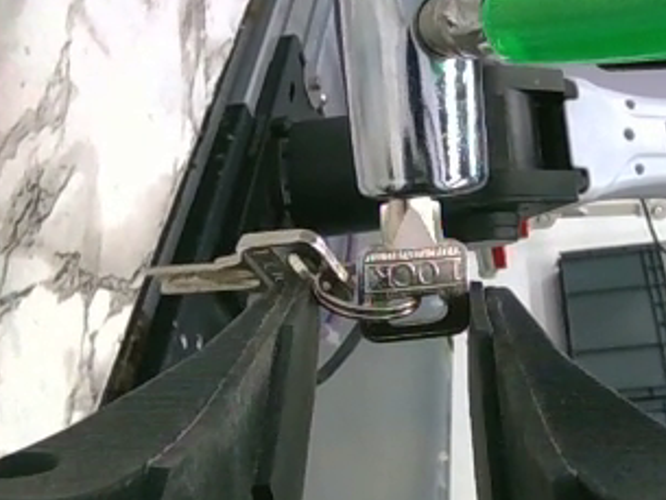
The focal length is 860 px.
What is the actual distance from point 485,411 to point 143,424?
51 mm

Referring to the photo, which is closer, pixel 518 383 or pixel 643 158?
pixel 518 383

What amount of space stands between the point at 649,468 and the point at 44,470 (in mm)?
49

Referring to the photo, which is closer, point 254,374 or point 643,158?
point 254,374

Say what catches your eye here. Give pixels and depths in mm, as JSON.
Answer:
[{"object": "key", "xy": [405, 289], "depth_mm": 135}]

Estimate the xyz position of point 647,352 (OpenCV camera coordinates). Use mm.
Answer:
(978, 320, 2593)

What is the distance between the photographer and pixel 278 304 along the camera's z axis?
134 mm

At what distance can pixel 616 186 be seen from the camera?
0.413 metres

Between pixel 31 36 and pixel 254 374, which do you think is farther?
pixel 31 36

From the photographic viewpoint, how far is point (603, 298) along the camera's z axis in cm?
277.8

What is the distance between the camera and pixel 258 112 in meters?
0.446

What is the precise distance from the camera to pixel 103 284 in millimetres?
290

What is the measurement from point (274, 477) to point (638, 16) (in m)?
0.078

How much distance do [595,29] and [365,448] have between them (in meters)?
0.525

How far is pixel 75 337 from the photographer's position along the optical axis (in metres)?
0.271

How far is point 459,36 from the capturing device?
0.119 meters

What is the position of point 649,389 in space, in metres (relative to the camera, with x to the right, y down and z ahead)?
(0.957, 0.423, 2.523)

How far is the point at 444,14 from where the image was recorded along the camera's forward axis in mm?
120
